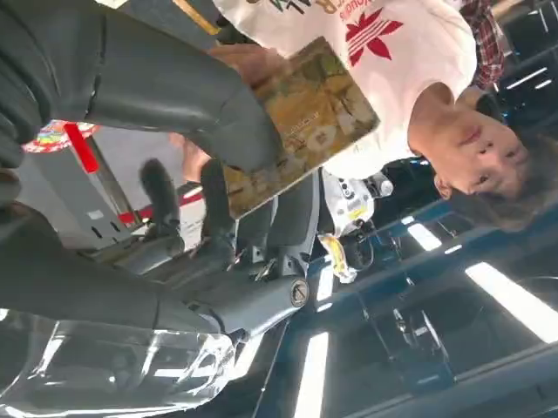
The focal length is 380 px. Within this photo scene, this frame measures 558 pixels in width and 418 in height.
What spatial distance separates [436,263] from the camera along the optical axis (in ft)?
11.05

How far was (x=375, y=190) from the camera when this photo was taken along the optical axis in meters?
2.08

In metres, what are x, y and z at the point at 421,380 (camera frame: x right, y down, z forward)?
(0.702, 0.844, 1.839)

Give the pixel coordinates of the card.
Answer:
(303, 122)

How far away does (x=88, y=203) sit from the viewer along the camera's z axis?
3.970 ft

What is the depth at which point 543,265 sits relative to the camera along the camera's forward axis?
2.91 m

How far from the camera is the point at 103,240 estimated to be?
123.3 cm

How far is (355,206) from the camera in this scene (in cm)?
194.5

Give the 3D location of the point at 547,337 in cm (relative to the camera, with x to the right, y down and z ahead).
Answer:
(143.0, 68.4, 198.2)

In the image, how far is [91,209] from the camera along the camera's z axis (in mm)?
1215

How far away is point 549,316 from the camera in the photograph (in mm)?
2103
